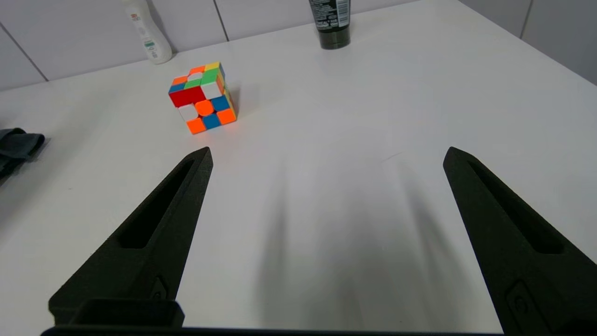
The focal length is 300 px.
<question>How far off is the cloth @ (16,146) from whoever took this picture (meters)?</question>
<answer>0.385 metres</answer>
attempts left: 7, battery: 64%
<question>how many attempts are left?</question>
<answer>7 attempts</answer>
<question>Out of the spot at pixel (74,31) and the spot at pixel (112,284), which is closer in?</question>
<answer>The spot at pixel (112,284)</answer>
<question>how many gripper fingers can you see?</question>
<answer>two</answer>
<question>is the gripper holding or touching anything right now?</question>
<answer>no, its fingers are open with nothing between them.</answer>
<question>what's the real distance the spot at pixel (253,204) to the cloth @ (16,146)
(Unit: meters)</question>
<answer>0.349 metres</answer>
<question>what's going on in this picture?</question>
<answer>a robot gripper's two dark fingers are open over a white tabletop, with a colorful puzzle cube, a white bottle, a dark container and something dark at the left edge further back.</answer>
